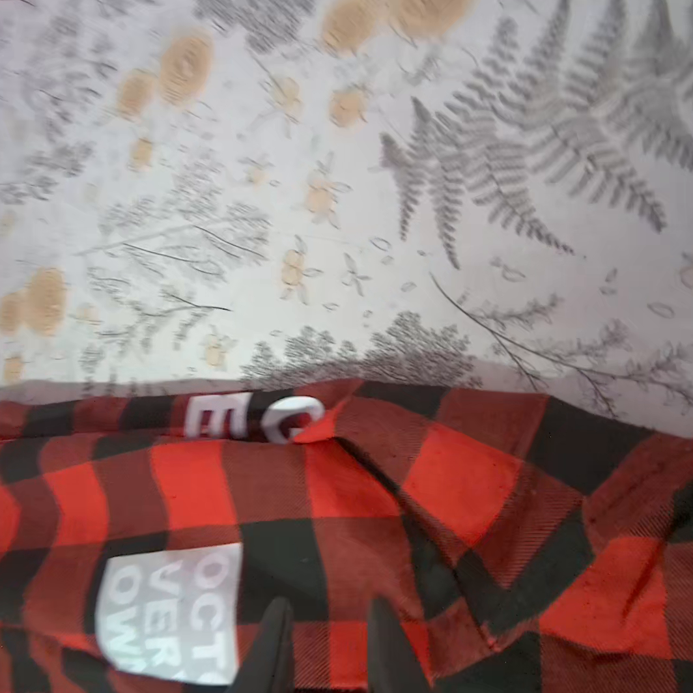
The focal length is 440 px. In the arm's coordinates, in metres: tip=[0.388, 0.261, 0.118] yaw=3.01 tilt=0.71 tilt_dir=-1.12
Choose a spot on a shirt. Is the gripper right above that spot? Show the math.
Shirt: at (455, 481)
Spot straight below the gripper: (424, 530)
Error right in the picture ≈ 0.013 m
Error up in the picture ≈ 0.020 m
Picture right, in the arm's axes = (cos(yaw), sin(yaw)) = (cos(3.01), sin(3.01)) = (-0.991, 0.131)
Picture up, in the arm's axes = (-sin(yaw), cos(yaw)) = (-0.131, -0.991)
Move = error right × picture right + error up × picture up = 0.013 × (-0.991, 0.131) + 0.020 × (-0.131, -0.991) = (-0.016, -0.018) m
Goal = tip + move = (0.388, 0.261) + (-0.016, -0.018) = (0.372, 0.243) m
Length of the move = √((-0.016)² + (-0.018)²) = 0.024 m
Lined up (within 0.02 m)? 0.024 ≥ 0.02, so no
